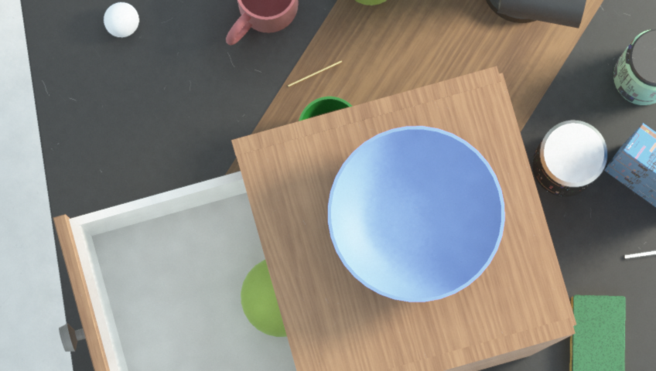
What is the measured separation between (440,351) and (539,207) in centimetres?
16.3

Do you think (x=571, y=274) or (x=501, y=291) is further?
(x=571, y=274)

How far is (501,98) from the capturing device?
224.3cm

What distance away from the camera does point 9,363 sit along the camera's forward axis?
11.724ft

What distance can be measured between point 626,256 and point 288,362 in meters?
0.526

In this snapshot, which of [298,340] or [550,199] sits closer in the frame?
[298,340]

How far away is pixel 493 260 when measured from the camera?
2.226 metres

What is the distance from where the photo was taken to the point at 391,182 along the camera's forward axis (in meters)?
2.230

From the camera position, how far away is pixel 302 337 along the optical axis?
2.219 m

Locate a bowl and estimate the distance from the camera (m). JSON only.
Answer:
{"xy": [416, 213], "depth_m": 2.227}

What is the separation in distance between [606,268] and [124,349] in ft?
2.074

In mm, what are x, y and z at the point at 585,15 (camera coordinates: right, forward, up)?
(296, 2766, 196)

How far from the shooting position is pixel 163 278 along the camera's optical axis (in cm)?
238.6

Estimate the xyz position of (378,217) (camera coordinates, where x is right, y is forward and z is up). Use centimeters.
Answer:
(4.7, 222.7, -3.0)

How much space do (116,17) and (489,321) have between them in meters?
0.714

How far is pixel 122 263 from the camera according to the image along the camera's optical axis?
7.834 ft

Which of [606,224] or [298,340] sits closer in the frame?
[298,340]

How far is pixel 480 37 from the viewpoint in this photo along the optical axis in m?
2.763
